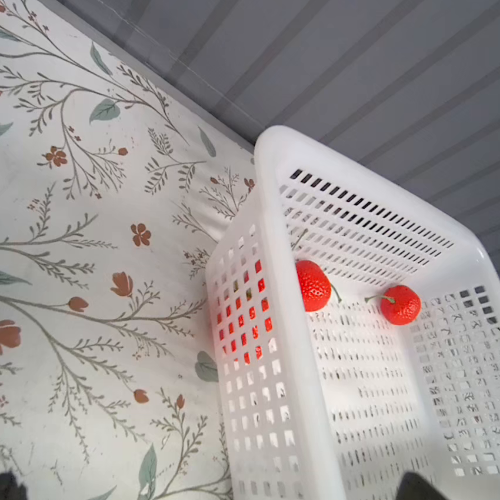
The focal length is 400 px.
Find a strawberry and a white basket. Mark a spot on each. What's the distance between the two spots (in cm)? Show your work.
Strawberry: pixel (314, 281), depth ≈ 31.1 cm
White basket: pixel (357, 399), depth ≈ 35.2 cm
Difference across the image ≈ 11.1 cm
Depth difference = 35.2 − 31.1 = 4.1 cm
Distance = √(difference across the image² + depth difference²) = √(11.1² + 4.1²) = 11.8 cm
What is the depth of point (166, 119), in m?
0.334
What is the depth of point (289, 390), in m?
0.167
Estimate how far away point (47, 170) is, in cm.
24.5
